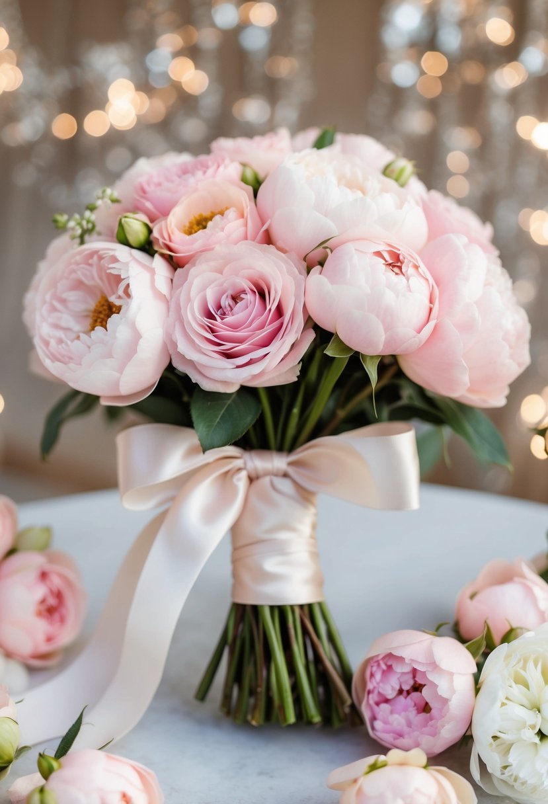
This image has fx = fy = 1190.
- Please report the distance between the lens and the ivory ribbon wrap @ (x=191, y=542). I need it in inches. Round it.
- I'd say 27 in.
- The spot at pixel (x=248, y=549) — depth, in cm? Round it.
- It's about 69 cm away.
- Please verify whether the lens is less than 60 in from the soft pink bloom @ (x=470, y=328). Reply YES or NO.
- YES
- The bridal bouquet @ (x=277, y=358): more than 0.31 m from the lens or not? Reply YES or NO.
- YES
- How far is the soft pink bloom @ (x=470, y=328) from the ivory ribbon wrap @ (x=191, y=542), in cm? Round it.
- The distance is about 20 cm.
